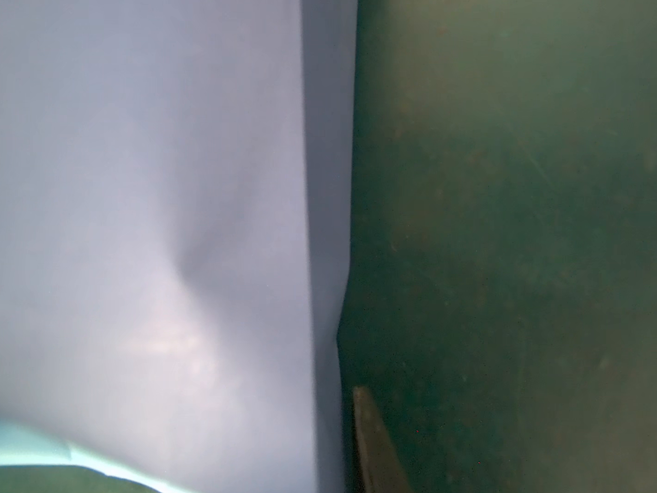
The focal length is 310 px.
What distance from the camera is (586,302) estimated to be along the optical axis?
9.0cm

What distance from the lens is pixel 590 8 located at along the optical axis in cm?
9.3

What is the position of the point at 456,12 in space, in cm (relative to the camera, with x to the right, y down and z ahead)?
(4.5, -7.7, 10.3)

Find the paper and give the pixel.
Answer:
(98, 152)

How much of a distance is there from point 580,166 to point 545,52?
0.04 metres

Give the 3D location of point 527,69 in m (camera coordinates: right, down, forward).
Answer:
(0.065, -0.054, 0.097)

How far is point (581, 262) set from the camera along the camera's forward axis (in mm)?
91

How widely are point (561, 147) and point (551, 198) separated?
1.6 cm

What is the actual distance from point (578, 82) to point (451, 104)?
0.125 feet

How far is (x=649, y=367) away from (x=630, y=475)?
2.8 cm

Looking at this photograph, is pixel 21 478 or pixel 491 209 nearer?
pixel 491 209

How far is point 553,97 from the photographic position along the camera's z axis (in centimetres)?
9.5

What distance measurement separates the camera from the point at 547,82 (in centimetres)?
9.5

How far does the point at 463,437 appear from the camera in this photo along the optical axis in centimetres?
9.7

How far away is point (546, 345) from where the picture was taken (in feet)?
0.30

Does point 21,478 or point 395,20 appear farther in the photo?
point 21,478

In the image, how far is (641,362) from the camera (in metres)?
0.09
